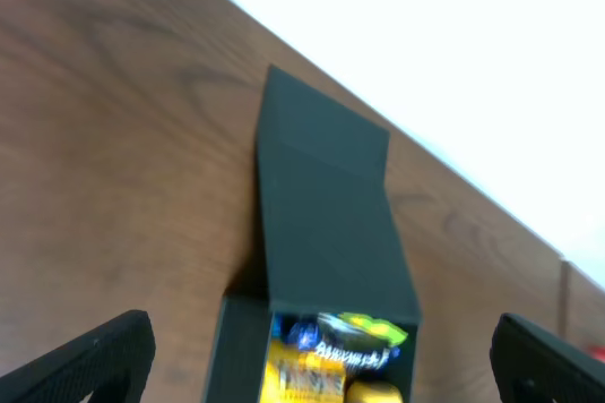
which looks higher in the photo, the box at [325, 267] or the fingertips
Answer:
The box at [325, 267].
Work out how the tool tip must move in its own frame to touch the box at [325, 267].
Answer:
Right 0.2 inches, down 5.2 inches, forward 8.1 inches.
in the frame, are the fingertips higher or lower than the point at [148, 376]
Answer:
Higher.
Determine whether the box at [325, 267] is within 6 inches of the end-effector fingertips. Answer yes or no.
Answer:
No.
